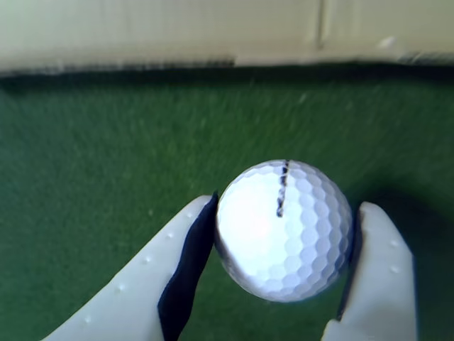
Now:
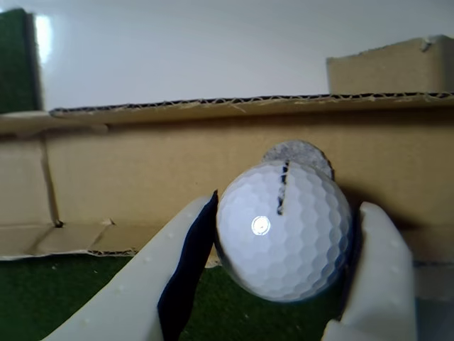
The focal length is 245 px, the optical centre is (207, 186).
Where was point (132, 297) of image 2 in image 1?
on the gripper
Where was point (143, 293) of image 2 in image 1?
on the gripper
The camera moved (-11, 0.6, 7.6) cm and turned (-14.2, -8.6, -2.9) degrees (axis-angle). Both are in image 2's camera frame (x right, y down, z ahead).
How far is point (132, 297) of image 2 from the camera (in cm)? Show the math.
In image 1: it moves with the camera, so can't triangulate
Estimated depth ≈ 6.5 cm
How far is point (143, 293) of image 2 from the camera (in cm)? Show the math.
In image 1: it moves with the camera, so can't triangulate
Estimated depth ≈ 6.6 cm
